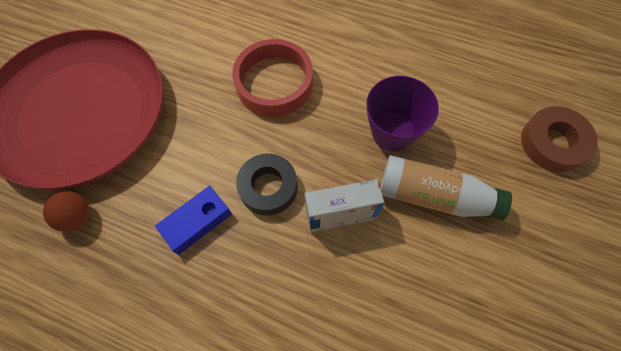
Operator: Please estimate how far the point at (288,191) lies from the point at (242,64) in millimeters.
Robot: ~166 millimetres.
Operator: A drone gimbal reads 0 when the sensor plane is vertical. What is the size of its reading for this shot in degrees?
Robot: ~67 degrees.
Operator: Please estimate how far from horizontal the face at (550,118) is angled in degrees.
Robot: ~0 degrees.
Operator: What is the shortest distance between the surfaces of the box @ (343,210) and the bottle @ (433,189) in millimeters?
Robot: ~5 millimetres.
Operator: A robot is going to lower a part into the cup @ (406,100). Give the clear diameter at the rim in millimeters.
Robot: ~69 millimetres.
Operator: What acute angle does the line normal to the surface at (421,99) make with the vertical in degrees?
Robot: ~78 degrees.
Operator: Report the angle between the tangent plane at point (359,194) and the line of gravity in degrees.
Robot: ~90 degrees.
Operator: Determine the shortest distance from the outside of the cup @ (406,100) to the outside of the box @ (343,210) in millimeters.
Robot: ~47 millimetres.
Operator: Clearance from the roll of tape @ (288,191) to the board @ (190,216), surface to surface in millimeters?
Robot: ~16 millimetres.
